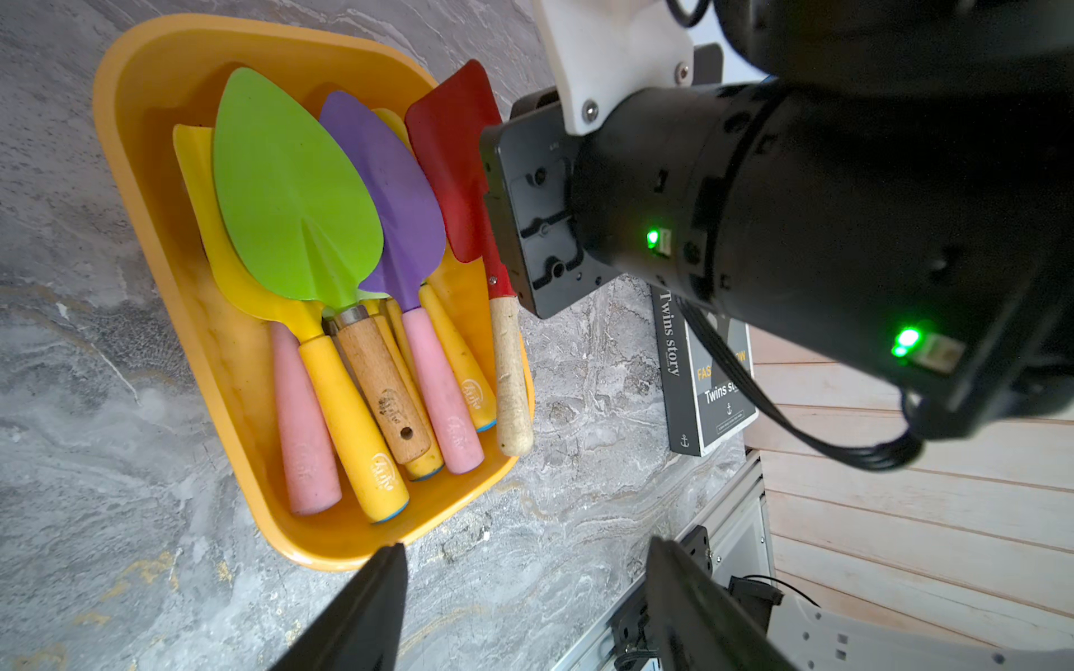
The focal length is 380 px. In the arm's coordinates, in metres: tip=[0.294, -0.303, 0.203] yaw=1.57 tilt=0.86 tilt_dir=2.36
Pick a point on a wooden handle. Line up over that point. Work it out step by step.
Wooden handle: pixel (510, 372)
Going straight down, the gripper lands at: (363, 463)
Gap right in the image ≈ 0.059 m
Gap up in the image ≈ 0.046 m
Image right, in the arm's axes = (cos(yaw), sin(yaw)) = (cos(1.57), sin(1.57)) = (0.001, 1.000)
Image up, in the arm's axes = (-sin(yaw), cos(yaw)) = (-1.000, 0.001)
Move = gap right · image right + gap up · image up = 0.059 · (0.001, 1.000) + 0.046 · (-1.000, 0.001) = (-0.046, 0.059) m
Target = tip + move = (0.294, -0.303) + (-0.046, 0.059) = (0.248, -0.244) m
Length of the move = √((-0.046)² + 0.059²) = 0.075 m
Lined up before moving (within 0.02 m)? 0.075 ≥ 0.02, so no
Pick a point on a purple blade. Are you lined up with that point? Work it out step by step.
Purple blade: pixel (389, 192)
Going straight down, the gripper lands at: (363, 463)
Gap right in the image ≈ 0.002 m
Gap up in the image ≈ 0.137 m
Image right, in the arm's axes = (cos(yaw), sin(yaw)) = (cos(1.57), sin(1.57)) = (0.001, 1.000)
Image up, in the arm's axes = (-sin(yaw), cos(yaw)) = (-1.000, 0.001)
Move = gap right · image right + gap up · image up = 0.002 · (0.001, 1.000) + 0.137 · (-1.000, 0.001) = (-0.137, 0.002) m
Target = tip + move = (0.294, -0.303) + (-0.137, 0.002) = (0.157, -0.301) m
Length of the move = √((-0.137)² + 0.002²) = 0.137 m
Lined up (within 0.02 m)? 0.137 ≥ 0.02, so no
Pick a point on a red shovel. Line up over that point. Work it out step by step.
Red shovel: pixel (451, 146)
Going straight down, the gripper lands at: (363, 463)
Gap right in the image ≈ 0.024 m
Gap up in the image ≈ 0.156 m
Image right, in the arm's axes = (cos(yaw), sin(yaw)) = (cos(1.57), sin(1.57)) = (0.001, 1.000)
Image up, in the arm's axes = (-sin(yaw), cos(yaw)) = (-1.000, 0.001)
Move = gap right · image right + gap up · image up = 0.024 · (0.001, 1.000) + 0.156 · (-1.000, 0.001) = (-0.156, 0.024) m
Target = tip + move = (0.294, -0.303) + (-0.156, 0.024) = (0.138, -0.279) m
Length of the move = √((-0.156)² + 0.024²) = 0.158 m
Lined up before moving (within 0.02 m)? 0.158 ≥ 0.02, so no
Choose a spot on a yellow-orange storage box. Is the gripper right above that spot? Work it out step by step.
Yellow-orange storage box: pixel (181, 321)
Going straight down, the gripper lands at: (363, 463)
Gap right in the image ≈ -0.076 m
Gap up in the image ≈ 0.064 m
Image right, in the arm's axes = (cos(yaw), sin(yaw)) = (cos(1.57), sin(1.57)) = (0.001, 1.000)
Image up, in the arm's axes = (-sin(yaw), cos(yaw)) = (-1.000, 0.001)
Move = gap right · image right + gap up · image up = -0.076 · (0.001, 1.000) + 0.064 · (-1.000, 0.001) = (-0.064, -0.076) m
Target = tip + move = (0.294, -0.303) + (-0.064, -0.076) = (0.230, -0.379) m
Length of the move = √((-0.064)² + (-0.076)²) = 0.099 m
Lined up (within 0.02 m)? 0.099 ≥ 0.02, so no
